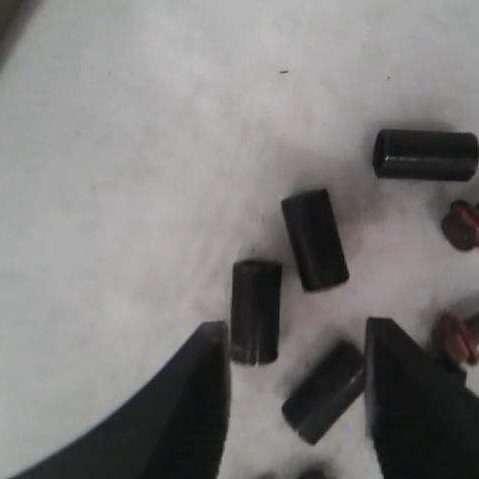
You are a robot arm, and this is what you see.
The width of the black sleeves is 17 mm.
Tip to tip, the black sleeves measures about 35 mm.
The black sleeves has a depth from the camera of 173 mm.
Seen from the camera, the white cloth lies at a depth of 179 mm.
